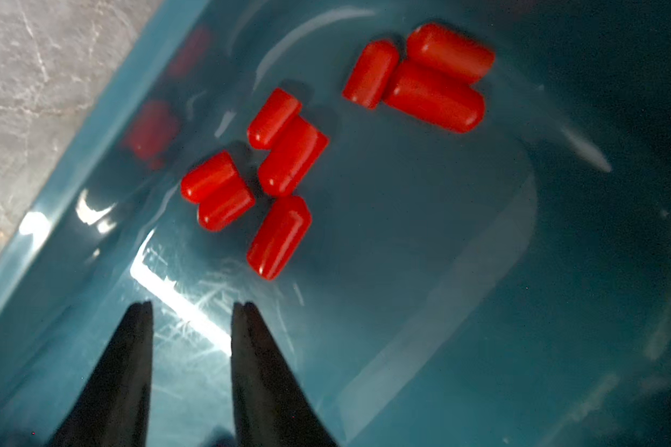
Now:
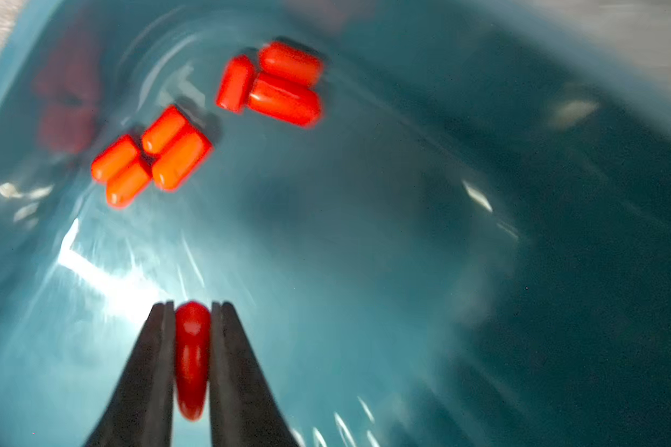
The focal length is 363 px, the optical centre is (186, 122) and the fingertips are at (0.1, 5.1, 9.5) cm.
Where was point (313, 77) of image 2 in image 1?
[477, 73]
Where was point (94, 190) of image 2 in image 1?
[181, 202]
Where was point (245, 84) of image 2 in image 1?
[385, 75]
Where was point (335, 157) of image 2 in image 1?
[491, 170]
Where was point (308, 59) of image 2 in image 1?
[472, 50]
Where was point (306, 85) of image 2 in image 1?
[468, 82]
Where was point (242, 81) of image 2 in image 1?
[382, 70]
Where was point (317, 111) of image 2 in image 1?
[478, 115]
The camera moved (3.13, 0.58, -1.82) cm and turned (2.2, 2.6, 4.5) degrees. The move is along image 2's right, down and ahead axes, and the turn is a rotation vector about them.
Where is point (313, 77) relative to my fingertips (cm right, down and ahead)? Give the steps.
Same point in image 1: (477, 73)
Lens distortion: small
With the camera's turn undone = (477, 73) rotated by (-2.2, -2.6, -4.5) degrees = (445, 67)
Parallax in x = 445 − 313 = 132 px
Pixels from centre = 445 − 186 = 259 px
Depth = (focal length × move right − pixels from centre × move ahead) ÷ parallax = (363 × 3.13 − 259 × (-1.82)) ÷ 132 = (1136.19 − (-471.38)) ÷ 132 = 1607.57 ÷ 132 = 12.2 cm
Right of the camera = (x − centre x) × depth ÷ focal length = (313 − 186) × 12.2 ÷ 363 = 4.3 cm
Down from the camera = (y − centre y) × depth ÷ focal length = (77 − 122) × 12.2 ÷ 363 = -1.5 cm
From the fingertips = (right, down, depth) − fingertips = (4.3, -1.5, 12.2) − (0.1, 5.1, 9.5) = (4.2, -6.6, 2.7) cm
Would the fingertips close on that exact spot? no
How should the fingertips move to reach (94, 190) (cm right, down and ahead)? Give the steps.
Same point in image 1: (181, 202)
Lens distortion: small
With the camera's turn undone = (181, 202) rotated by (-2.2, -2.6, -4.5) degrees = (171, 218)
Parallax in x = 171 − 94 = 77 px
Pixels from centre = 171 − 186 = -15 px
Depth = (focal length × move right − pixels from centre × move ahead) ÷ parallax = (363 × 3.13 − (-15) × (-1.82)) ÷ 77 = (1136.19 − 27.3) ÷ 77 = 1108.89 ÷ 77 = 14.4 cm
Right of the camera ≈ -3.6 cm
Down from the camera ≈ 2.5 cm
From the fingertips = (right, down, depth) − fingertips = (-3.6, 2.5, 14.4) − (0.1, 5.1, 9.5) = (-3.7, -2.6, 4.9) cm
Would the fingertips close on that exact spot? no
